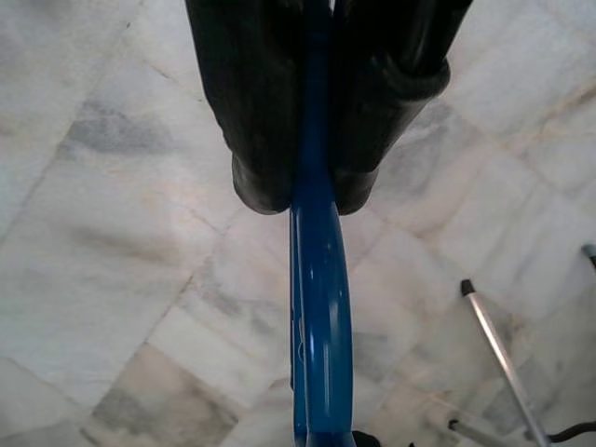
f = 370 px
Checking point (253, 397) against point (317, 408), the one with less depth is point (317, 408).
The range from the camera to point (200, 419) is 894 millimetres.
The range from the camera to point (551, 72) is 727 millimetres.
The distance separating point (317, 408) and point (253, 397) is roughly 910 millimetres.
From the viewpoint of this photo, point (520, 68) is 712 millimetres away.
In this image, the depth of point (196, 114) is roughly 654 millimetres.
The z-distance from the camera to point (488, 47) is 695 millimetres.
